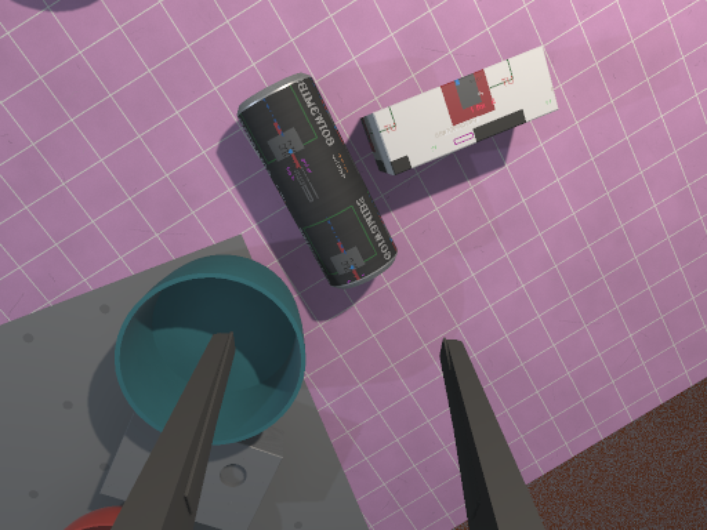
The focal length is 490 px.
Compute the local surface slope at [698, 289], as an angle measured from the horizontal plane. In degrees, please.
0
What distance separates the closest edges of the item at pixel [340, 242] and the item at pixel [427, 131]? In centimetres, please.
1.6
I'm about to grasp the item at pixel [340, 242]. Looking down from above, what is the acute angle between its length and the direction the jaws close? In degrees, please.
61
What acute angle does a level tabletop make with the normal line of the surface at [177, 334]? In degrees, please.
90
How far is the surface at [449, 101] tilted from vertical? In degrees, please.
90
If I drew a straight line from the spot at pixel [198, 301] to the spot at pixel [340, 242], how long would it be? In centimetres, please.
12.3
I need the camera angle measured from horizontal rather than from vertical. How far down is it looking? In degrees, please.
75
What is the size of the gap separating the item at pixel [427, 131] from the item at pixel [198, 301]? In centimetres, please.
10.4
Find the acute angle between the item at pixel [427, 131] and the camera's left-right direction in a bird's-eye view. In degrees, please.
21
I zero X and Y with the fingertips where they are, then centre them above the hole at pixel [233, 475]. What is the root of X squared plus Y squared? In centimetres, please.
19.9
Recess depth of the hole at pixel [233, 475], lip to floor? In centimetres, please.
0.5
